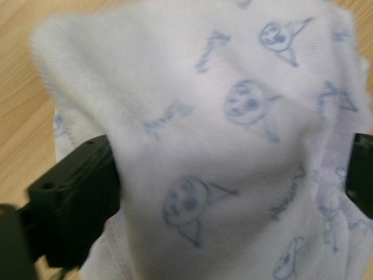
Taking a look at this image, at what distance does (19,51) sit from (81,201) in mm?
161

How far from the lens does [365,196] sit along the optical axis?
80 millimetres

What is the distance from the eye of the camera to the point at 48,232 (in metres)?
0.066

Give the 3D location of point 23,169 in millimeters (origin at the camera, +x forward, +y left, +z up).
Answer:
(174, 106, -19)

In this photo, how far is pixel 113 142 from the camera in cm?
9.0

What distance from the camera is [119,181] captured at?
9.1 centimetres

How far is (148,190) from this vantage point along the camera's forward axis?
0.091 meters

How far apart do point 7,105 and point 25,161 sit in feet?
0.132

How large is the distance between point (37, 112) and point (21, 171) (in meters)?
0.040

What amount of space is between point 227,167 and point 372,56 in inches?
6.52

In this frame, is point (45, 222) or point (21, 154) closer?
point (45, 222)

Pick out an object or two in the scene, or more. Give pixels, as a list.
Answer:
- printed white cloth (224, 134)

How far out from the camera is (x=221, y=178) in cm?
9.3

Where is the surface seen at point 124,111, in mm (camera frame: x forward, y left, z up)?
(100, 24, 11)

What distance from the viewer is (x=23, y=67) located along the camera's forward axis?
0.182 metres

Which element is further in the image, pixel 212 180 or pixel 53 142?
pixel 53 142

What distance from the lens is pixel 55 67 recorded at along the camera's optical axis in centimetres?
11.1

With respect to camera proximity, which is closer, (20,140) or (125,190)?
(125,190)
